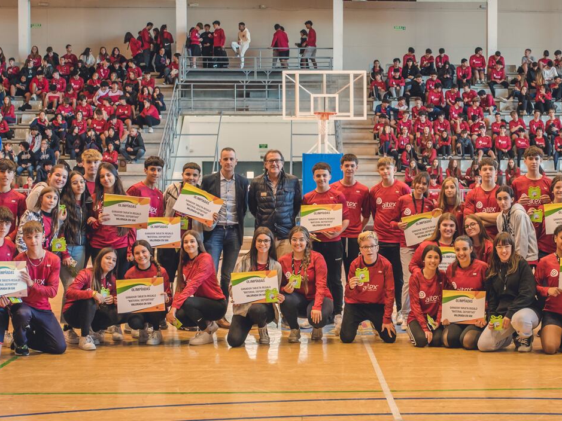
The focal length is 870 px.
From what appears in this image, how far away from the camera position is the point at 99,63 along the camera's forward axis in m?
23.2

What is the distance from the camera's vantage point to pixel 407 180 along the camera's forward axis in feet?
47.1

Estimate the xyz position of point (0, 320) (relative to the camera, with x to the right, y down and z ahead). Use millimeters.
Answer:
(-2066, 814, 6643)

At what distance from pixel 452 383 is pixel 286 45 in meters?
19.9

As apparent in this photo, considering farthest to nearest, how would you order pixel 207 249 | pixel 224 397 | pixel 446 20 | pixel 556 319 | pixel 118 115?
pixel 446 20
pixel 118 115
pixel 207 249
pixel 556 319
pixel 224 397

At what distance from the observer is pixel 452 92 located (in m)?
21.4

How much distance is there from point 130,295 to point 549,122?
14998 mm

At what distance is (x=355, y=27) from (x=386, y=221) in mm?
19945

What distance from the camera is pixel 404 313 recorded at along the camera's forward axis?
25.5ft

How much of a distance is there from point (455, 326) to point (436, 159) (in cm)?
1240

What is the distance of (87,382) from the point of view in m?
5.73

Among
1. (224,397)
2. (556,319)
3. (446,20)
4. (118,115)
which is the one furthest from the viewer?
(446,20)

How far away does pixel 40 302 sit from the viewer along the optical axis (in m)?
6.72

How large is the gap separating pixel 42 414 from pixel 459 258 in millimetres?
3339

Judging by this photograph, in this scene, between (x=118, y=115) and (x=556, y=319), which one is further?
(x=118, y=115)

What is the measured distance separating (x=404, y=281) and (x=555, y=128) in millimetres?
13337

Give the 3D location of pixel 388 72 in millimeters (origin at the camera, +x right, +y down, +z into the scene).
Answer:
(2803, -3602, 22539)

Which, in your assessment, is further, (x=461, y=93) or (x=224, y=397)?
(x=461, y=93)

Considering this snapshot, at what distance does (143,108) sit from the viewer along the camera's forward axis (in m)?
20.9

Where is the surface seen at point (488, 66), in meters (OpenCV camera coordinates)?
(5.52, -3.86, 22.93)

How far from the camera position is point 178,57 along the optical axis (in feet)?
75.5

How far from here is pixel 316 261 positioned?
721 centimetres

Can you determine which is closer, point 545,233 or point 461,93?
point 545,233
